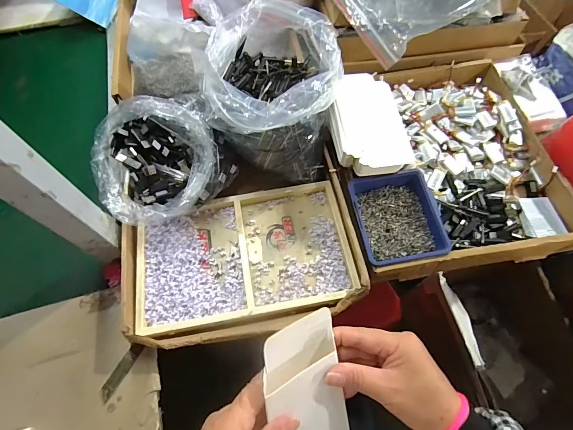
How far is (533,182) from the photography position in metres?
0.59

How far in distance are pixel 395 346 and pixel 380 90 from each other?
1.276 feet

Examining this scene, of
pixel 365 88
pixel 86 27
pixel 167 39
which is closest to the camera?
pixel 365 88

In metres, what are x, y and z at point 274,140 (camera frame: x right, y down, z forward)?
(-0.018, -0.111, 0.492)

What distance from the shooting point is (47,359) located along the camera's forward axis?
50.0 cm

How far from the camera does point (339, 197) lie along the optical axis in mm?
541

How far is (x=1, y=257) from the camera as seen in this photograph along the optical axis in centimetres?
57.9

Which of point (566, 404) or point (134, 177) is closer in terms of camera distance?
point (134, 177)

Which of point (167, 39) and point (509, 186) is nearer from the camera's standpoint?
point (509, 186)

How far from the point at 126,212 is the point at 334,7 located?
0.51m

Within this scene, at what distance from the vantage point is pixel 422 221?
1.748 ft

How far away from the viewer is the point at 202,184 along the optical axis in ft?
1.70

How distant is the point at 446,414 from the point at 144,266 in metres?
0.43

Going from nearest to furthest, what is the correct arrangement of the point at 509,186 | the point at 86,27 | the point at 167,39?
the point at 509,186
the point at 167,39
the point at 86,27

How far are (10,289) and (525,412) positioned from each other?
4.095 feet

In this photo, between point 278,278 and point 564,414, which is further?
point 564,414

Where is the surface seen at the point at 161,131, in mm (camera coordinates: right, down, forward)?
(-218, -146, 577)

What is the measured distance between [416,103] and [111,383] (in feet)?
2.21

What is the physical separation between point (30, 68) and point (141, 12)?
0.28 metres

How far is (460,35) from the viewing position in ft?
2.15

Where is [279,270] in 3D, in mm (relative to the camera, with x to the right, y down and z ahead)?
(-10, 86, 533)

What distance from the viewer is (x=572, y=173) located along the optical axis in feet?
1.83

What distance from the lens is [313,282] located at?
0.53 meters
